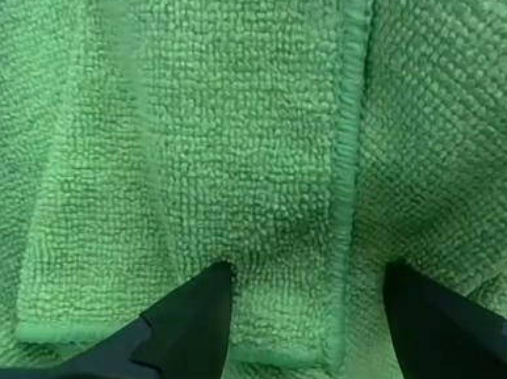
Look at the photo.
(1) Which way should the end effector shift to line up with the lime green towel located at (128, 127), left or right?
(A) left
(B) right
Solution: A
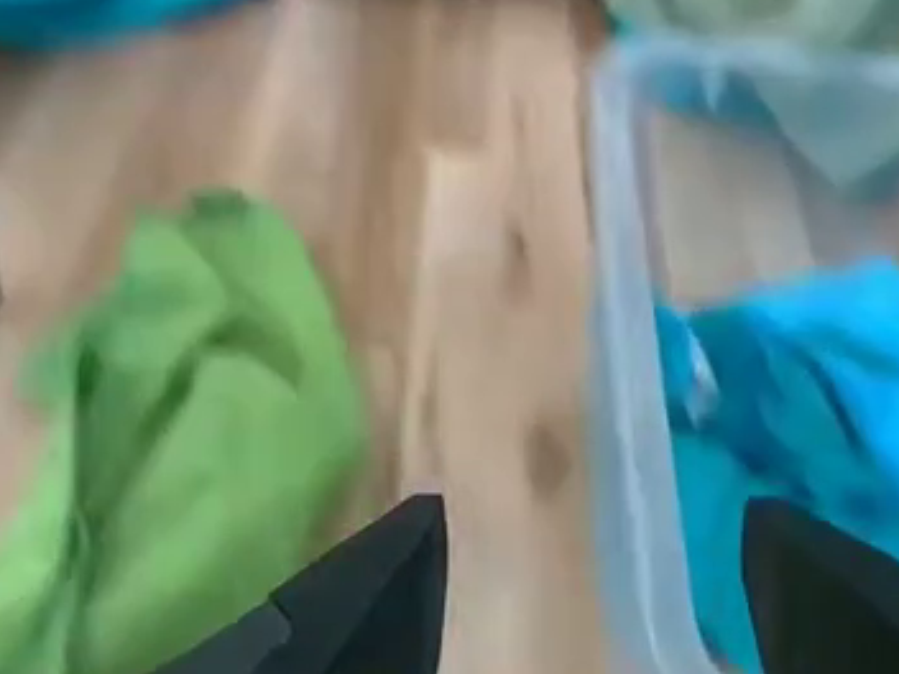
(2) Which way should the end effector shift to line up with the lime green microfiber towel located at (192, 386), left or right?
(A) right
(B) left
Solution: B
